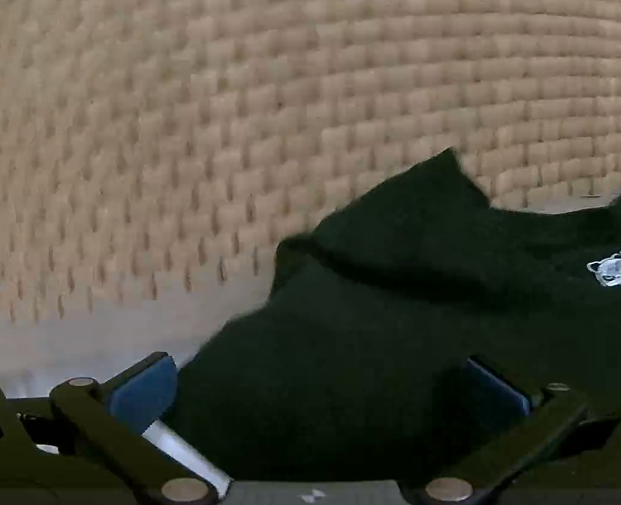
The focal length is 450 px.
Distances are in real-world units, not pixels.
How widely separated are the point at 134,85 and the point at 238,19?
47 mm

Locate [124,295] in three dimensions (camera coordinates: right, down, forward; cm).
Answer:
(-8.2, 1.9, 18.6)

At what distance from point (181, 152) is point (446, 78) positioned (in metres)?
0.114

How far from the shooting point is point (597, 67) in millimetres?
183

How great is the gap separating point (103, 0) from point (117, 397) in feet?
0.472

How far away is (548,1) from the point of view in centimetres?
16.7

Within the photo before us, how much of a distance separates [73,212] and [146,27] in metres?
0.081

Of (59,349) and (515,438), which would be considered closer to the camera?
(515,438)

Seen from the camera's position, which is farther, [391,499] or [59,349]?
[59,349]

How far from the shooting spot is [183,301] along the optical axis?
0.189 meters

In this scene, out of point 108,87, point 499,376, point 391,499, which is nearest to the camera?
point 391,499

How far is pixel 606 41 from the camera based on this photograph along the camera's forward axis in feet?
0.583

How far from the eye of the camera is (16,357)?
0.179m

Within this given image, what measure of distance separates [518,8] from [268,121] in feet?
0.410

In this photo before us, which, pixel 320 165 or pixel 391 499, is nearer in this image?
pixel 391 499

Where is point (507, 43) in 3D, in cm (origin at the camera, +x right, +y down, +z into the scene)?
(8.8, -9.4, 17.3)

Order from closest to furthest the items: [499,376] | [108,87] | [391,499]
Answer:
[391,499]
[499,376]
[108,87]

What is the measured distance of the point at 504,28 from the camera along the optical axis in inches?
6.71

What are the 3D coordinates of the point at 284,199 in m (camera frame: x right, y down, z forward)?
(-0.011, -0.022, 0.184)

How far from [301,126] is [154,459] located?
0.458 feet

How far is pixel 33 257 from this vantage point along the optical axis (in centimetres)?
17.6

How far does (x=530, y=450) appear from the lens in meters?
0.066

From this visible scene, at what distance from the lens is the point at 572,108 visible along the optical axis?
18.8cm
